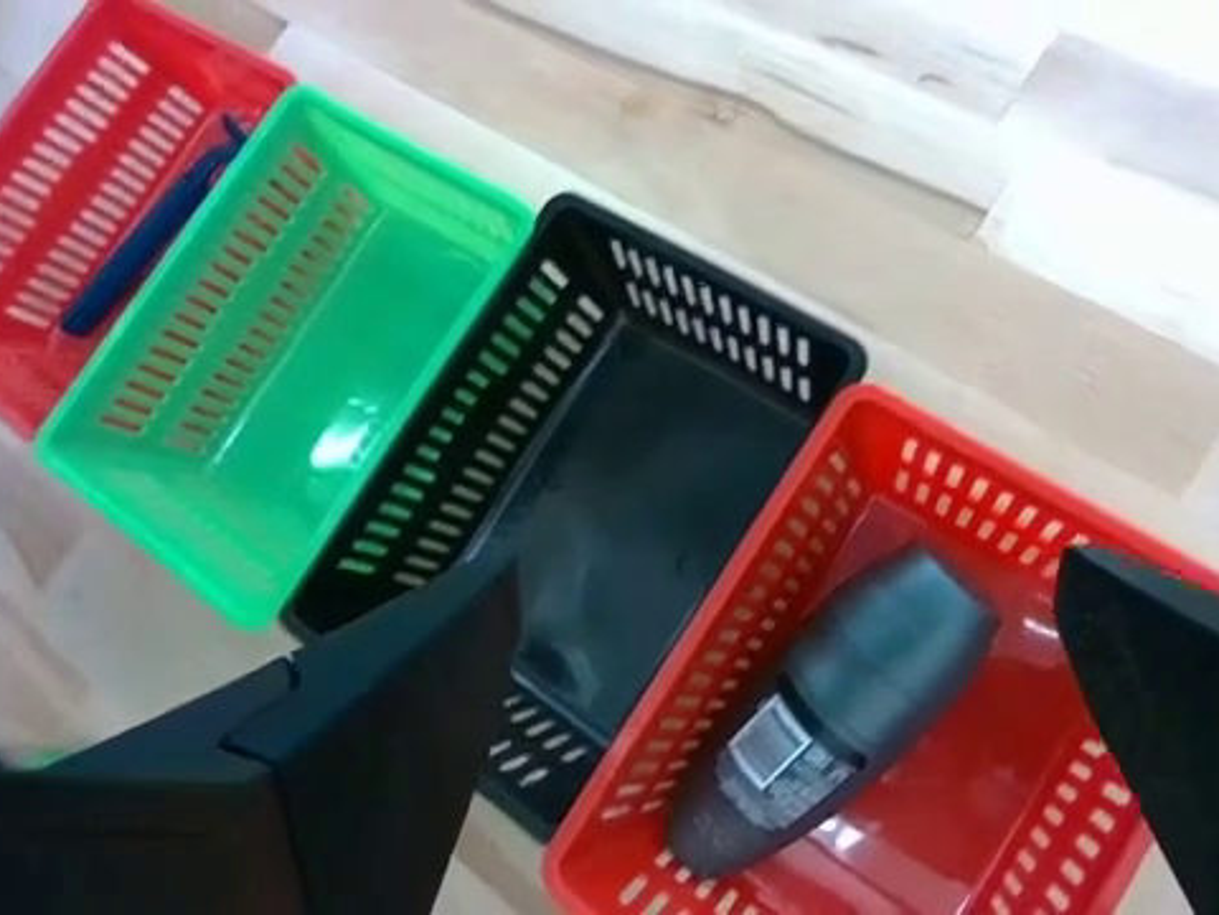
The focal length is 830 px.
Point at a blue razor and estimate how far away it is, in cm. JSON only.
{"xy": [156, 222], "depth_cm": 34.6}
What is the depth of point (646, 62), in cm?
33.1
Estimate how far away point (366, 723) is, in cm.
7.0
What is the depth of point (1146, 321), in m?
0.269
